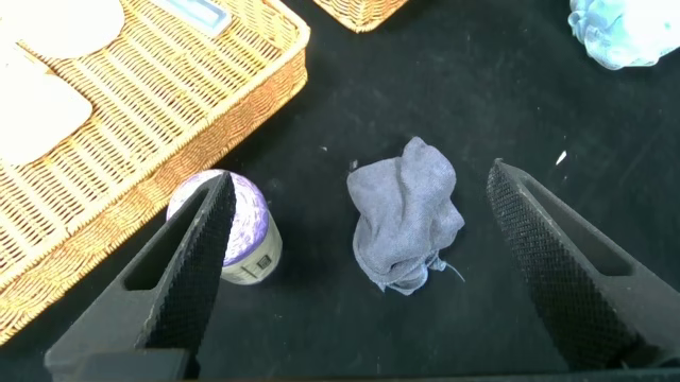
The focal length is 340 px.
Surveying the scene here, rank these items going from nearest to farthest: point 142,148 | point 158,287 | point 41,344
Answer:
point 158,287 → point 41,344 → point 142,148

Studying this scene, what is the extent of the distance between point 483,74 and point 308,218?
0.27m

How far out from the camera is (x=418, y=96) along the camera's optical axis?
0.39 metres

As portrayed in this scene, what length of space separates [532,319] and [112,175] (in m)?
0.41

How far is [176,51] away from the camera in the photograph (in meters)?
0.37

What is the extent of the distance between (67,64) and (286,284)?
12.93 inches

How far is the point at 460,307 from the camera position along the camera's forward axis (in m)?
0.31

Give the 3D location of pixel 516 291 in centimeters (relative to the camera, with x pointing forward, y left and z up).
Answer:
(31.6, -17.0, -9.4)

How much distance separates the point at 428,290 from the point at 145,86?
350 millimetres

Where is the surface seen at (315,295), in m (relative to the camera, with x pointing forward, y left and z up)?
(0.302, 0.016, -0.093)

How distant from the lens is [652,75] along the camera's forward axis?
16.83 inches

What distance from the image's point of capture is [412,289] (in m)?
0.30

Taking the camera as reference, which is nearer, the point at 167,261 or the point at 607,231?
the point at 167,261

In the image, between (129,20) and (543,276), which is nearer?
(543,276)

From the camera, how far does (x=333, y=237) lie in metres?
0.32

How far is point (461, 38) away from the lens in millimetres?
424

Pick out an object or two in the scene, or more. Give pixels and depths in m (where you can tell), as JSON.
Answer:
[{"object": "roll", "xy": [239, 229]}, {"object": "cloth", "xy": [409, 216], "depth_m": 0.274}]

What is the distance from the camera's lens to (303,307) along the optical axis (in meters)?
0.30
